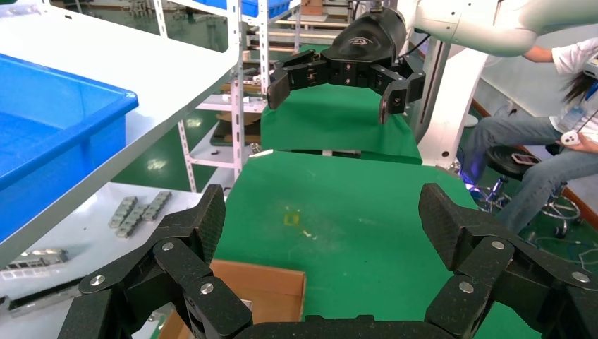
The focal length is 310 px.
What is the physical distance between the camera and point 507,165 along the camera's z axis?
1735 mm

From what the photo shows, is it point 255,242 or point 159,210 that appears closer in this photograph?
point 255,242

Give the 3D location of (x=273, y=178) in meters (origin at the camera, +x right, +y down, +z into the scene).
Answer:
(-0.068, 0.013, 0.803)

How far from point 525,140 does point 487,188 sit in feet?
1.570

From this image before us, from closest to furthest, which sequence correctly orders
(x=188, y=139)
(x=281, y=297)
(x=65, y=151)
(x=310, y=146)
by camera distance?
(x=65, y=151) < (x=281, y=297) < (x=310, y=146) < (x=188, y=139)

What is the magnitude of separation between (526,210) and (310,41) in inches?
75.47

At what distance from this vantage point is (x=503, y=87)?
3.257 m

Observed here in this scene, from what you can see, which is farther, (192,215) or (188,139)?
(188,139)

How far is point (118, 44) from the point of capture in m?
0.633

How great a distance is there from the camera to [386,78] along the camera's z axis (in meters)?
0.302

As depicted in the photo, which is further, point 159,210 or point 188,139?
point 188,139

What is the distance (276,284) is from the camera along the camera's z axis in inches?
19.87

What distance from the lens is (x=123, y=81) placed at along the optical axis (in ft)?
1.687

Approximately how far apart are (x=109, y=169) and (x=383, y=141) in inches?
47.76

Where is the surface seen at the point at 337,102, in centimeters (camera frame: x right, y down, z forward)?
(16.3, -31.0, 133.4)

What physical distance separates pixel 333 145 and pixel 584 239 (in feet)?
6.308

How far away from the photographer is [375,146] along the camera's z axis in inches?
55.41

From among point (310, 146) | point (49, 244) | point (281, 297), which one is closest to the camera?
point (281, 297)

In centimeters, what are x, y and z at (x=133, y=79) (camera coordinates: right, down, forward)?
(-28.8, -16.3, 52.7)

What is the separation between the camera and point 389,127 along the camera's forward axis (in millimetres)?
1362

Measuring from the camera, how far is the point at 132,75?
54.0cm

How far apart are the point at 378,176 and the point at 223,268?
496mm

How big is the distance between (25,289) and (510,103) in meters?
3.618
